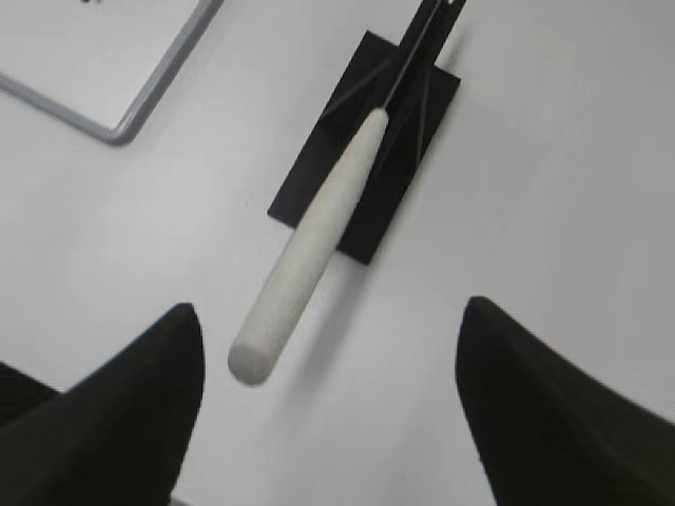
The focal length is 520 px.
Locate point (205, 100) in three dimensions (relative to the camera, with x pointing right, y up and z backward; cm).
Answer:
(-9.1, 9.1, -35.3)

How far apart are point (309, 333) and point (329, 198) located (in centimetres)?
15.2

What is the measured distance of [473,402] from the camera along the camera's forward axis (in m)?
0.113

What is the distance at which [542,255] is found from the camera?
1.196ft

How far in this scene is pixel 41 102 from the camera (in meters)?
0.337

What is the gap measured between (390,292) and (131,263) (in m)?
0.169

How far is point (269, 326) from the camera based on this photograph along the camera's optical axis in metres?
0.194

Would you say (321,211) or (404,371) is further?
(404,371)

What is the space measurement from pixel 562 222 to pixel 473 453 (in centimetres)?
17.0

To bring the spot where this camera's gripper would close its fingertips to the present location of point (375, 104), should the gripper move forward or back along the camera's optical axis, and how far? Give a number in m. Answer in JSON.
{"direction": "forward", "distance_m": 0.115}

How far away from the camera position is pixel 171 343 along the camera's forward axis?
98mm

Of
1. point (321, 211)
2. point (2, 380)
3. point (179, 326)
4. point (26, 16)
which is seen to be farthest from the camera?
point (26, 16)

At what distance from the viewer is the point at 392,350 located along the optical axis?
342 millimetres

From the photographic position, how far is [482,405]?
0.352 ft

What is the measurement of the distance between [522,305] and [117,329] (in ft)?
0.873

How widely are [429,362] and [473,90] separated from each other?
7.73 inches

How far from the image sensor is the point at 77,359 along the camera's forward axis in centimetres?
31.8

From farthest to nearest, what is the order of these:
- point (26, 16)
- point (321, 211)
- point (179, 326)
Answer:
point (26, 16) → point (321, 211) → point (179, 326)

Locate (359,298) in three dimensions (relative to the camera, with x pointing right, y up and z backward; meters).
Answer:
(0.013, -0.043, -0.344)

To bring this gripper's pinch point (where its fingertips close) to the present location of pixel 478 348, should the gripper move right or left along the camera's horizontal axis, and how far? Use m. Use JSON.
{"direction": "right", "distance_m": 0.030}

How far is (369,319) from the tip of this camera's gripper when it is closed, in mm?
225

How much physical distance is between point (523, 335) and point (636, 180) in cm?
34.2

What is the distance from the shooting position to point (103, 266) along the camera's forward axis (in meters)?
0.328

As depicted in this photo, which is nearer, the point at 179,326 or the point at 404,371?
the point at 179,326

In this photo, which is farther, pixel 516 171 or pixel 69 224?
pixel 516 171

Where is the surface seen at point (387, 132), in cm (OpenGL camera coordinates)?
(2.2, 4.7, -24.0)

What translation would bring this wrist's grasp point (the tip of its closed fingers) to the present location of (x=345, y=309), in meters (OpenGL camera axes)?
(0.005, -0.025, -0.221)
